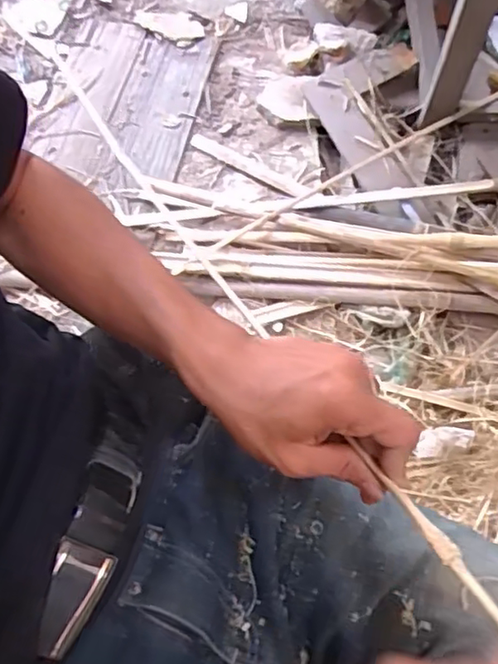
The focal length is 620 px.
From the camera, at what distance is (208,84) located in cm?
109.9

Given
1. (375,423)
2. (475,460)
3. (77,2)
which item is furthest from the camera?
(77,2)

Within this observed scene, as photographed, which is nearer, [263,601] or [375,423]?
[375,423]

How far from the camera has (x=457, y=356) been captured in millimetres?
878

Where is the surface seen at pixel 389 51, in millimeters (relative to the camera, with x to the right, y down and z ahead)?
(241, -478, 1055)

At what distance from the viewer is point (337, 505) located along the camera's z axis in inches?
18.07

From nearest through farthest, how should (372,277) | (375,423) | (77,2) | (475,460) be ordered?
(375,423) → (475,460) → (372,277) → (77,2)

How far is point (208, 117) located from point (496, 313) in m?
0.587

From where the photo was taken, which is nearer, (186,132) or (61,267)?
(61,267)

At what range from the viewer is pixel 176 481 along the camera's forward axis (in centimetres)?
46.0

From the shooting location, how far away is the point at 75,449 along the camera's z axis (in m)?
0.418

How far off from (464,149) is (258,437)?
32.42 inches

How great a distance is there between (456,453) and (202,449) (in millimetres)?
473

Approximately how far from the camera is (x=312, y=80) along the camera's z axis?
106.0 centimetres

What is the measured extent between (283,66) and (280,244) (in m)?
0.369

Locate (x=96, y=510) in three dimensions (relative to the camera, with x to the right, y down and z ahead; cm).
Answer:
(-9.7, 11.4, 40.0)

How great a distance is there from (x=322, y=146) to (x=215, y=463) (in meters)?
0.718

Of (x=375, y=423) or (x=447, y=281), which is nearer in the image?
(x=375, y=423)

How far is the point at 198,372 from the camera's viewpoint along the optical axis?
0.382 m

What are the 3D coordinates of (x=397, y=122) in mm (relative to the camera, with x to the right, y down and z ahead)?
(249, -352, 1033)

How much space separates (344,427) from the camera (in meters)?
0.349

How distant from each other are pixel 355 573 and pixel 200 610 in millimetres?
114

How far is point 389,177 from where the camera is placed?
98.0 cm
